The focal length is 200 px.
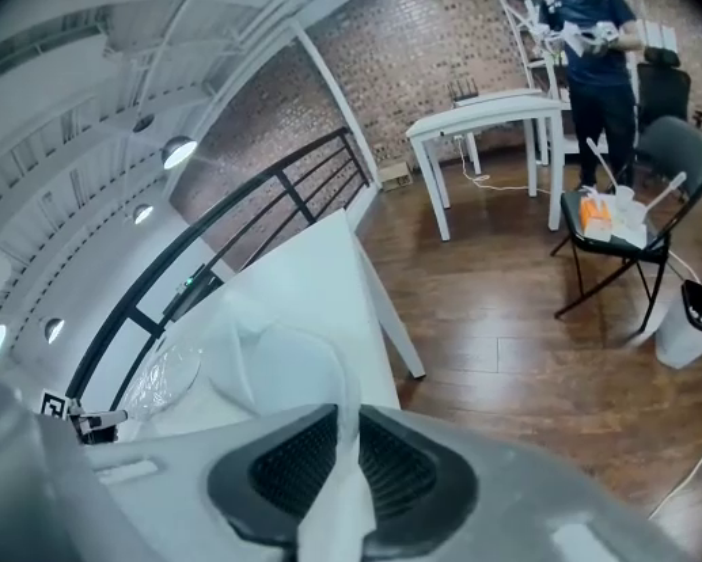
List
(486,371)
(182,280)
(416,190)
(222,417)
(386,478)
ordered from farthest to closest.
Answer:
(182,280) > (416,190) > (486,371) > (222,417) > (386,478)

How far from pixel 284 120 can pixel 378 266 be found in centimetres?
269.4

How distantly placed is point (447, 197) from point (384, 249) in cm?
68.9

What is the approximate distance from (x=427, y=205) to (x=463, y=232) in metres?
0.637

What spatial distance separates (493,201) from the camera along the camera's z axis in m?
1.429

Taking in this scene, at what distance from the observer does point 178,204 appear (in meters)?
4.337

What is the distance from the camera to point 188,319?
0.505 meters

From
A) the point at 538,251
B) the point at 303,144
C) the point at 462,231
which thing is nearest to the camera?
the point at 538,251

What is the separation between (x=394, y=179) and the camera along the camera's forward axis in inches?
97.63

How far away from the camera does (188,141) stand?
1822 mm

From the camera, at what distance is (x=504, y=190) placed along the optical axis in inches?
57.41

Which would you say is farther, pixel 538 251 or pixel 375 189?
pixel 375 189

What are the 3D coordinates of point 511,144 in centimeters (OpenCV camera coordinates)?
(187.3, -165.9, 184.9)

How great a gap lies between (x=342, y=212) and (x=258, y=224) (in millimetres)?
4348

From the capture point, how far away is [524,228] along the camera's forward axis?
1090mm

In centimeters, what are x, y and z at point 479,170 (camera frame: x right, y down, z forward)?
(133.4, -118.1, 183.1)

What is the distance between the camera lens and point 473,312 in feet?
2.990

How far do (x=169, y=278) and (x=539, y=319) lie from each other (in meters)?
6.289

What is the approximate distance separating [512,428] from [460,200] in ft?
5.687

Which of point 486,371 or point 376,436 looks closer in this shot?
point 376,436

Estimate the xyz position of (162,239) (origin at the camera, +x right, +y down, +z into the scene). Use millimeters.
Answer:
(-4660, -1138, 4015)

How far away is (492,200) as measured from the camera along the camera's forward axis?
1.450 m

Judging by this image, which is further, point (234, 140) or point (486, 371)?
point (234, 140)
